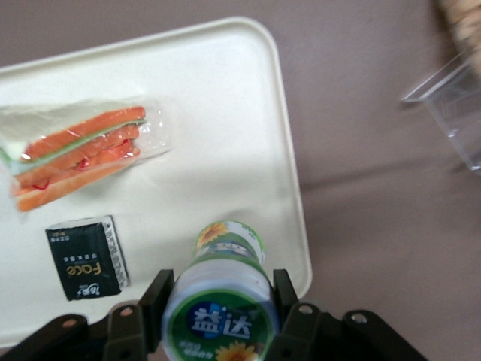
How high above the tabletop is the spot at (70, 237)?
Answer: Around 31 millimetres.
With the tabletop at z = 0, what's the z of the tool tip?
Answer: Around 129 millimetres.
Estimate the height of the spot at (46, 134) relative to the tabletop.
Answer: Around 89 millimetres.
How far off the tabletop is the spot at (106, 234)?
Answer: Around 23 millimetres.
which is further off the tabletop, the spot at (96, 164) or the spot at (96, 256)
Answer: The spot at (96, 164).
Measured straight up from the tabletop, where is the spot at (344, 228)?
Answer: Around 0 millimetres.
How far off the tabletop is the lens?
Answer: Around 269 millimetres.
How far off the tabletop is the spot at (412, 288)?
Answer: Around 0 millimetres.
